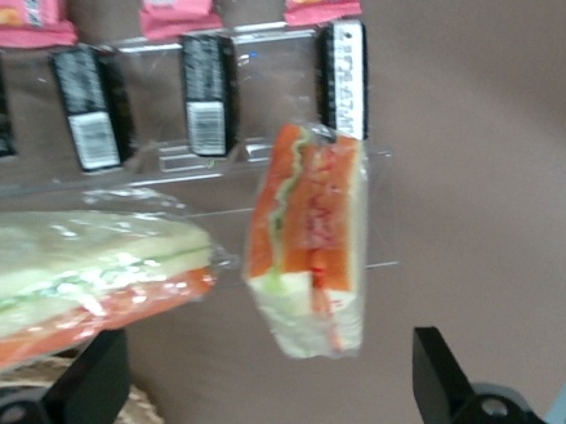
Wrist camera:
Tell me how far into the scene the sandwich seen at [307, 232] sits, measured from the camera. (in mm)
221mm
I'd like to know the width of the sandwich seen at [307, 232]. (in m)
0.052m
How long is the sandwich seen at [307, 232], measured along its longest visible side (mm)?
123mm
